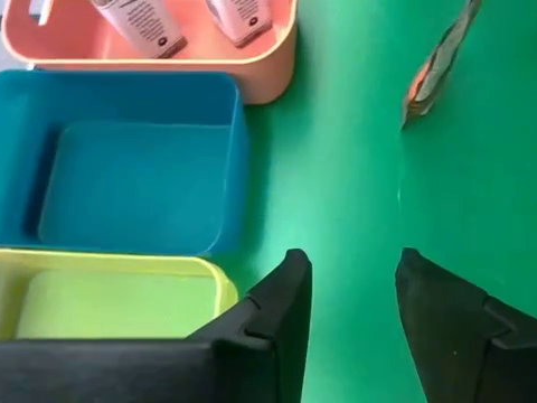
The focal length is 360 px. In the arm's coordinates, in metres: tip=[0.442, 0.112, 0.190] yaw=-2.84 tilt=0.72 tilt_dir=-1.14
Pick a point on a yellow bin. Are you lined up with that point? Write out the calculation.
Yellow bin: at (36, 294)
Going straight down, the gripper lands at: (359, 311)
Gap right in the image ≈ -0.247 m
Gap up in the image ≈ 0.013 m
Image right, in the arm's axes = (cos(yaw), sin(yaw)) = (cos(-2.84), sin(-2.84)) = (-0.955, -0.297)
Image up, in the arm's axes = (-sin(yaw), cos(yaw)) = (0.297, -0.955)
Move = gap right · image right + gap up · image up = -0.247 · (-0.955, -0.297) + 0.013 · (0.297, -0.955) = (0.240, 0.061) m
Target = tip + move = (0.442, 0.112) + (0.240, 0.061) = (0.682, 0.173) m
Distance to move = √(0.240² + 0.061²) = 0.248 m
Lined up (within 0.02 m)? 0.248 ≥ 0.02, so no
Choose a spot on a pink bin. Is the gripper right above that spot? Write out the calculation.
Pink bin: at (75, 43)
Going straight down, the gripper lands at: (359, 311)
Gap right in the image ≈ -0.232 m
Gap up in the image ≈ 0.219 m
Image right, in the arm's axes = (cos(yaw), sin(yaw)) = (cos(-2.84), sin(-2.84)) = (-0.955, -0.297)
Image up, in the arm's axes = (-sin(yaw), cos(yaw)) = (0.297, -0.955)
Move = gap right · image right + gap up · image up = -0.232 · (-0.955, -0.297) + 0.219 · (0.297, -0.955) = (0.287, -0.140) m
Target = tip + move = (0.442, 0.112) + (0.287, -0.140) = (0.729, -0.028) m
Distance to move = √(0.287² + (-0.140)²) = 0.319 m
Lined up (within 0.02 m)? 0.319 ≥ 0.02, so no
